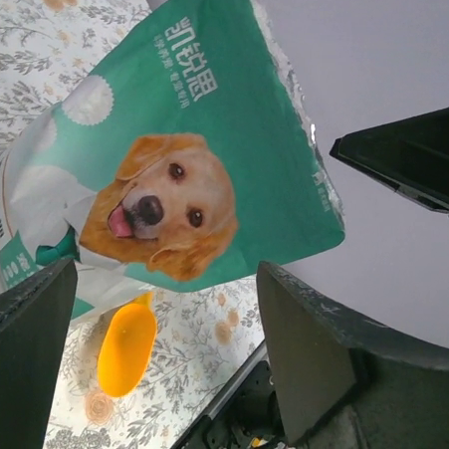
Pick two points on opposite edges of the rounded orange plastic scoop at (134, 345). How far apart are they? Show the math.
Physical size ≈ 6.2 cm
Edges: (105, 336), (150, 351)
Apparent size = √((150 - 105)² + (351 - 336)²) = 47 px
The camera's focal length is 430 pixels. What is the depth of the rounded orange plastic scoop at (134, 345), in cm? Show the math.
Depth = focal length · physical size / apparent size = 430 · 6.2 / 47 = 56.7 cm
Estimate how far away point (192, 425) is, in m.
0.602
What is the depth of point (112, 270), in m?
0.337
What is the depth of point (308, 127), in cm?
27.7
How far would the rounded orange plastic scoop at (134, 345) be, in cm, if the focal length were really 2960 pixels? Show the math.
Depth = focal length · physical size / apparent size = 2960 · 6.2 / 47 = 390.5 cm
